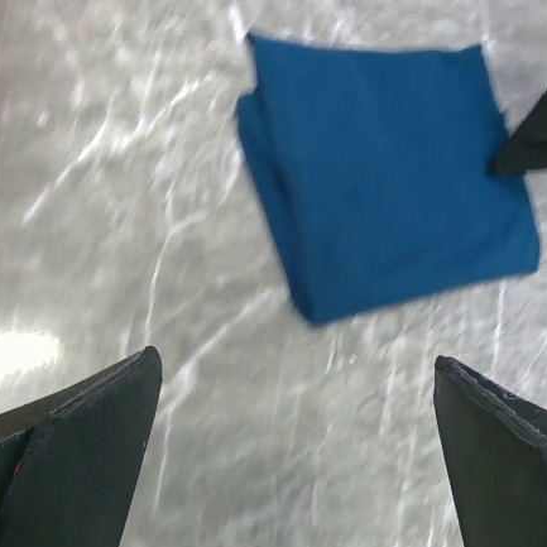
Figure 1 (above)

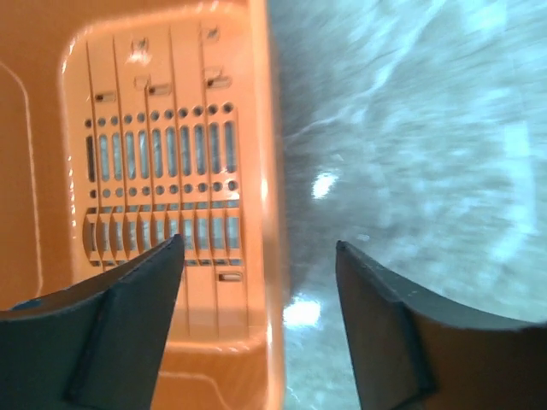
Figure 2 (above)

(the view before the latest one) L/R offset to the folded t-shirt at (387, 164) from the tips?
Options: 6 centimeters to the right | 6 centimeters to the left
6 centimeters to the right
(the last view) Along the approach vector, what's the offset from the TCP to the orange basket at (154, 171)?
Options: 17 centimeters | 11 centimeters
17 centimeters
